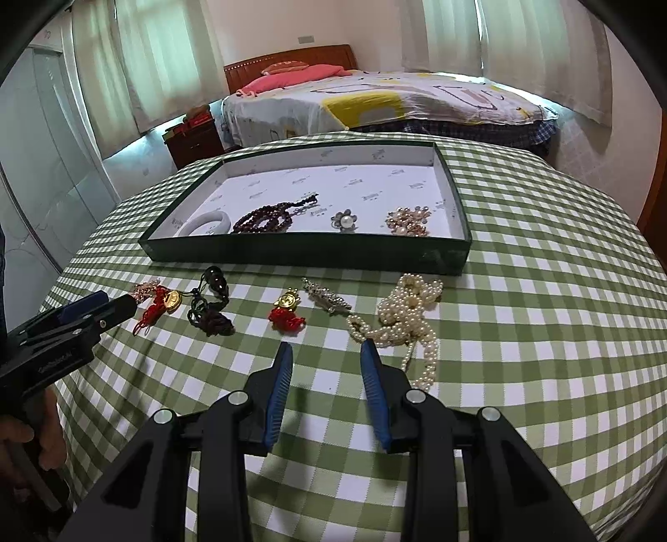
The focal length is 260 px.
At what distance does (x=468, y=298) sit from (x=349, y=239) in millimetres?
95

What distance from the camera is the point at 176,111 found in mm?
1606

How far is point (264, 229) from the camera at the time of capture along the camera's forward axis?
0.243 m

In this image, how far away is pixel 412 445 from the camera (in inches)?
2.50

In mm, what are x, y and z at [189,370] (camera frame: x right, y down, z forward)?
(-97, 60, 158)

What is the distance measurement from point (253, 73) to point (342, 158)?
7.829ft

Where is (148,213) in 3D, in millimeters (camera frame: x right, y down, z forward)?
(-330, -137, 380)

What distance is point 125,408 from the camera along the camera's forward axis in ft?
0.456

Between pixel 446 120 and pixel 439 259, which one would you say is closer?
pixel 439 259

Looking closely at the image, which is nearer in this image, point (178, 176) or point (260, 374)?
point (260, 374)

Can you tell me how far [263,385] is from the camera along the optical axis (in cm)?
8.8

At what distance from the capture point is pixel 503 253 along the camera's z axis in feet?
0.593

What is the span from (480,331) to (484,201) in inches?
6.85

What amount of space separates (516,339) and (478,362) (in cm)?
3.5

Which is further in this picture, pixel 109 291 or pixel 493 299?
pixel 109 291

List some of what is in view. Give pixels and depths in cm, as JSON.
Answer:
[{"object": "pearls", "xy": [411, 321], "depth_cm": 14.3}]

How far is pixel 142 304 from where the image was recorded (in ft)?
0.708

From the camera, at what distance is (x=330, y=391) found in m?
0.136
